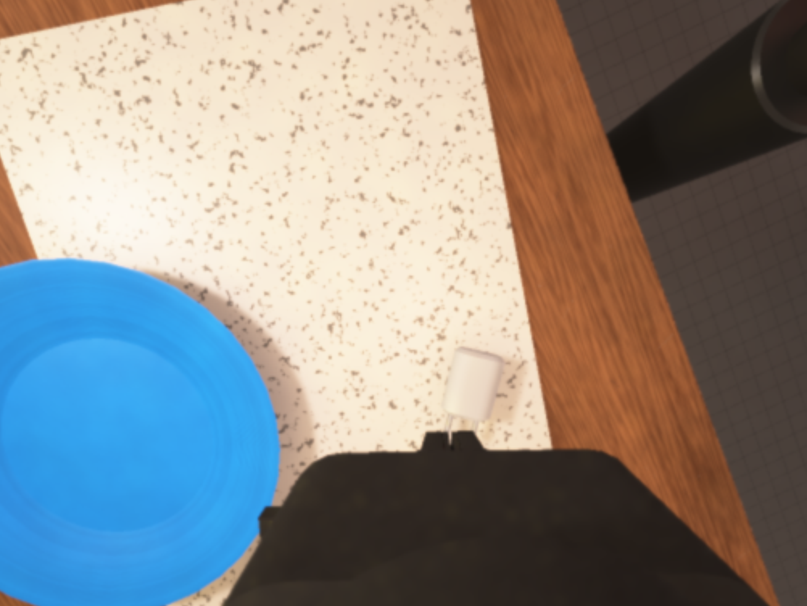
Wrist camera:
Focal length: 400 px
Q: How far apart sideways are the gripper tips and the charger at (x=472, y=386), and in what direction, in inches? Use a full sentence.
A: To line the gripper up with the charger at (x=472, y=386), it needs to move 0.9 inches to the right.
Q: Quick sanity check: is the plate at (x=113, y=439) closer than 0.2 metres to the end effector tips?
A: no
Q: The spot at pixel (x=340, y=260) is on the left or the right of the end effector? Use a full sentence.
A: With the gripper as reference, the spot at pixel (x=340, y=260) sits to the left.
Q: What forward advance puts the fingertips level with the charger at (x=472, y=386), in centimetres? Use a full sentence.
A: Projected onto the approach axis, the distance from the fingertips to the charger at (x=472, y=386) comes to 11.8 centimetres.
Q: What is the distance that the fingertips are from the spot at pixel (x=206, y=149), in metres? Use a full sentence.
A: The spot at pixel (x=206, y=149) is located 0.253 metres from the end effector's fingertips.
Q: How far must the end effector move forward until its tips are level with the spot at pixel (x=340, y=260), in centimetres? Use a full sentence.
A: Projected onto the approach axis, the distance from the fingertips to the spot at pixel (x=340, y=260) comes to 14.2 centimetres.
